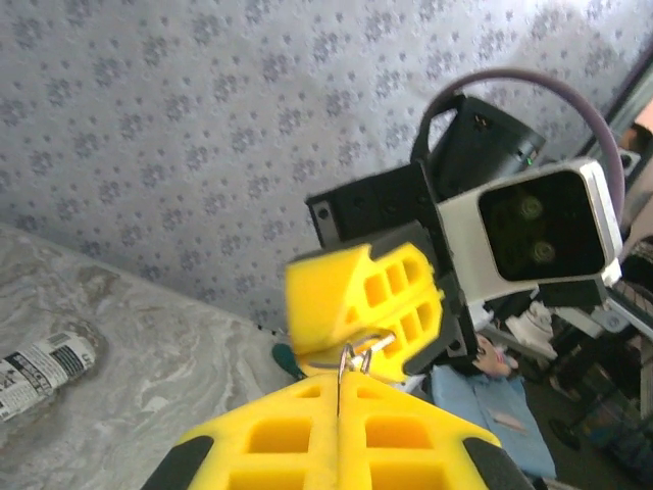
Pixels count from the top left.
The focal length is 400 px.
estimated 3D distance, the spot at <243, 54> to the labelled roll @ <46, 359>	50.3 cm
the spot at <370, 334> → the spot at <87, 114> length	71.2 cm
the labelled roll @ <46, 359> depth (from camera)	45.7 cm
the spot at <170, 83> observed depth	64.0 cm
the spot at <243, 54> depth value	62.9 cm
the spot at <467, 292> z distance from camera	19.1 cm
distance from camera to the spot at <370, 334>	12.8 cm
